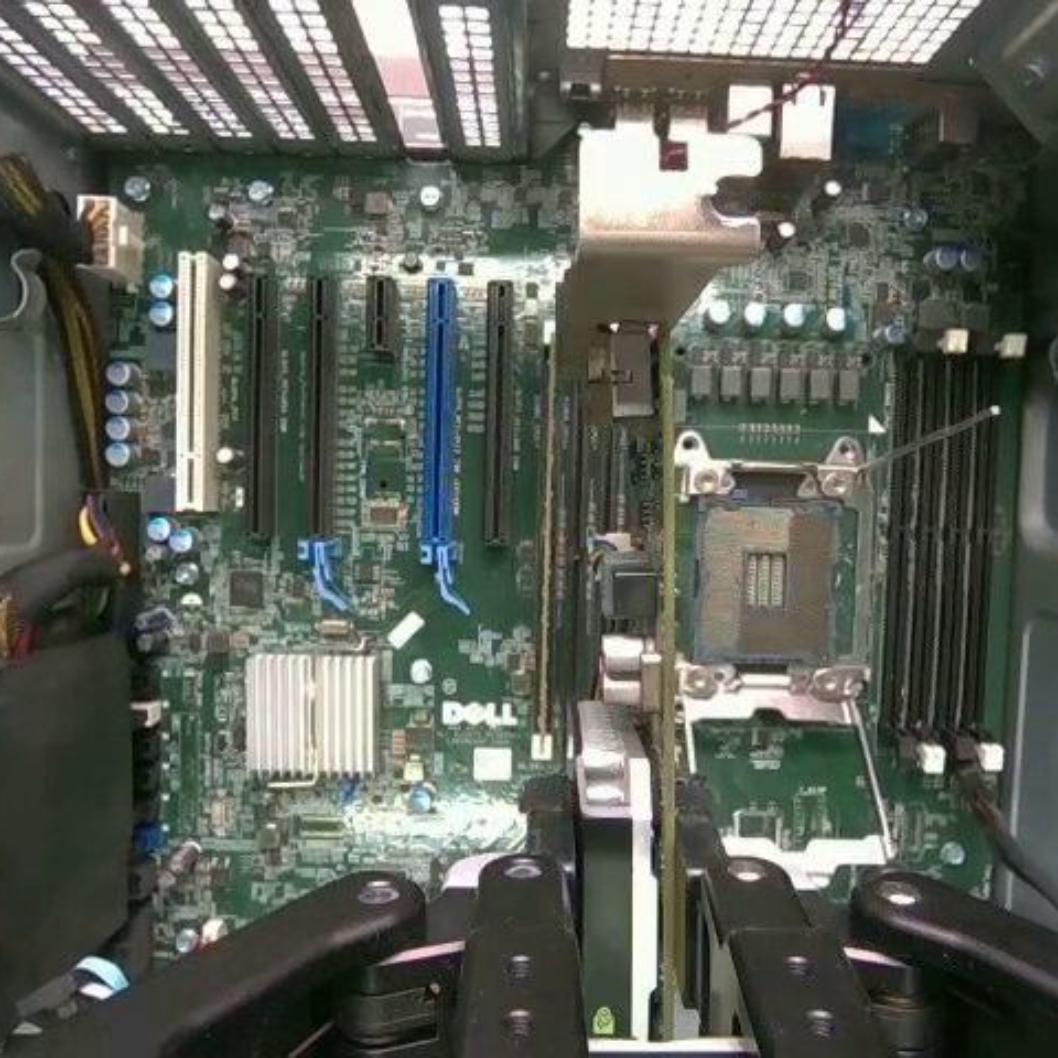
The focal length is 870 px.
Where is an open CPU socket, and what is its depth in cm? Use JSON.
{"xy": [765, 576], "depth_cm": 30.7}
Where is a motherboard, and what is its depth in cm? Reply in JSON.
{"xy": [351, 474], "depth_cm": 30.2}
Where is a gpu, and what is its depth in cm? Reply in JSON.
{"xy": [611, 474], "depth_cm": 30.4}
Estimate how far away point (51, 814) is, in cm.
23.8
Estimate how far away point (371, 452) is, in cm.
30.2
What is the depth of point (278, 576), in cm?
30.3
